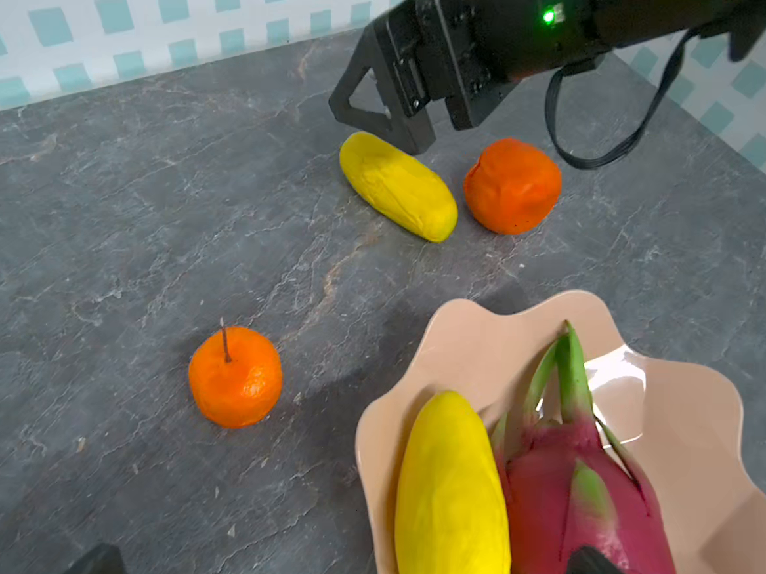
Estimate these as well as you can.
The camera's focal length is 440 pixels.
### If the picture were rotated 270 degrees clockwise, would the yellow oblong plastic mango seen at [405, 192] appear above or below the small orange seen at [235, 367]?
Above.

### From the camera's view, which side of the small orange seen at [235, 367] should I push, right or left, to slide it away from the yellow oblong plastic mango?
Right.

